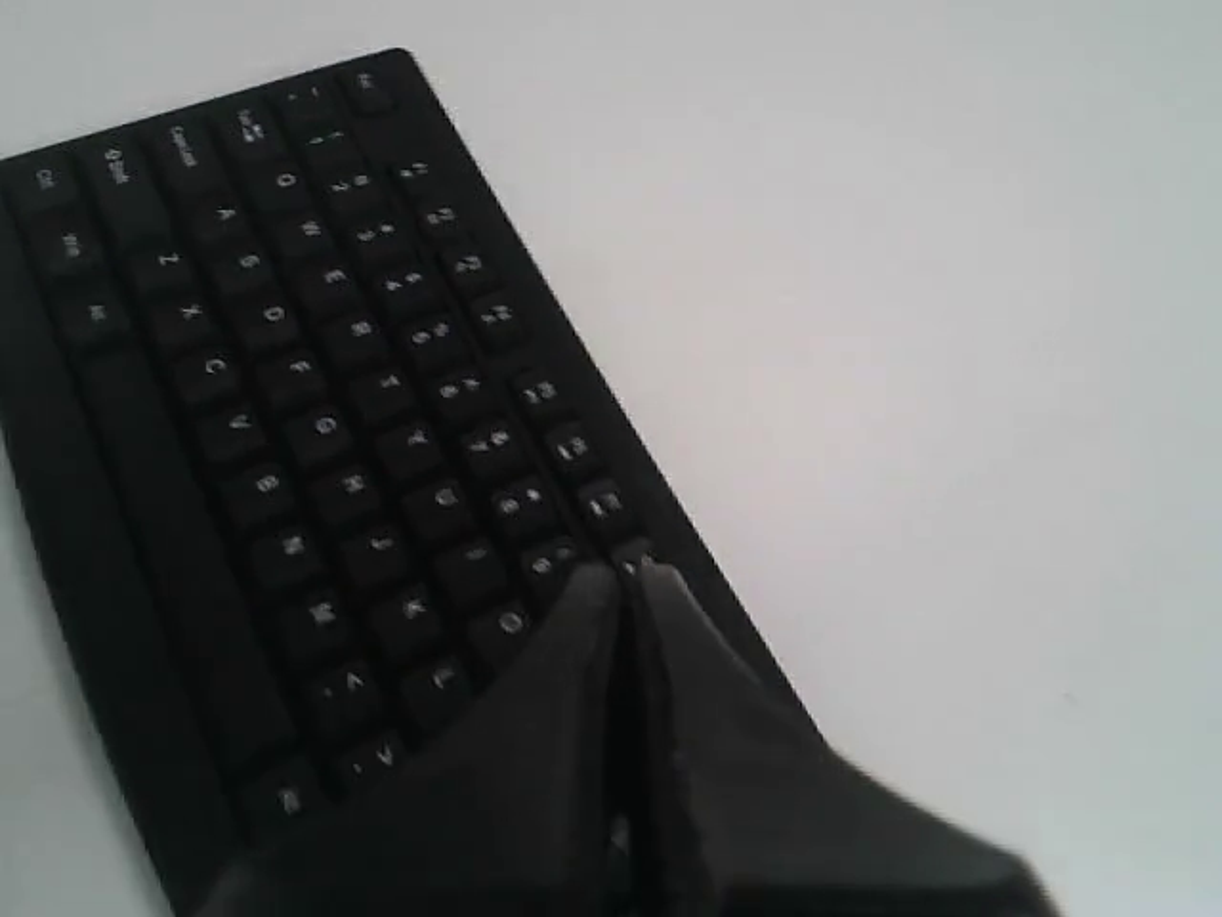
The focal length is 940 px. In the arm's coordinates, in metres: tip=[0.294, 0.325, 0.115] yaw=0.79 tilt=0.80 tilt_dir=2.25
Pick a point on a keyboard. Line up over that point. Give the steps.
Keyboard: at (289, 383)
Going straight down, the gripper lands at: (538, 776)
Error right in the image ≈ -0.074 m
Error up in the image ≈ 0.097 m
Image right, in the arm's axes = (cos(yaw), sin(yaw)) = (cos(0.79), sin(0.79)) = (0.704, 0.710)
Image up, in the arm's axes = (-sin(yaw), cos(yaw)) = (-0.710, 0.704)
Move = error right * image right + error up * image up = -0.074 * (0.704, 0.710) + 0.097 * (-0.710, 0.704) = (-0.121, 0.016) m
New position = tip + move = (0.294, 0.325) + (-0.121, 0.016) = (0.173, 0.341) m
Distance to move = sqrt((-0.121)^2 + 0.016^2) = 0.122 m
Lined up before moving (within 0.02 m)? 0.122 >= 0.02, so no
